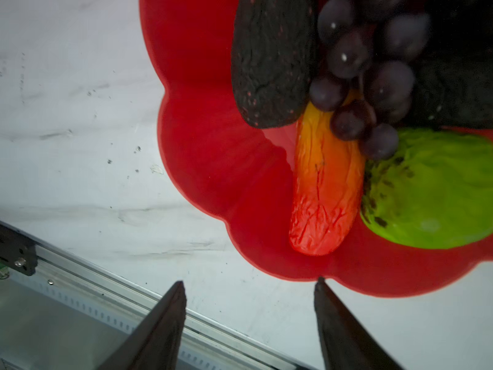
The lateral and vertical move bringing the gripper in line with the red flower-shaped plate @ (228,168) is 17 millimetres to the left and 23 millimetres up.
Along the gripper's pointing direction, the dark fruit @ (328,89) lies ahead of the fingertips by 44 millimetres.
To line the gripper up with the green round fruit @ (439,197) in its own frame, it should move 89 millimetres to the right and 36 millimetres up.
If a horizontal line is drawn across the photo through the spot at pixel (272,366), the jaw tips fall above it.
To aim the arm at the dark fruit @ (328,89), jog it 37 millimetres to the right and 79 millimetres up.
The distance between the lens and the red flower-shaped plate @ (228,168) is 158 millimetres.
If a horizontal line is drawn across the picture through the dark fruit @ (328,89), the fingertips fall below it.
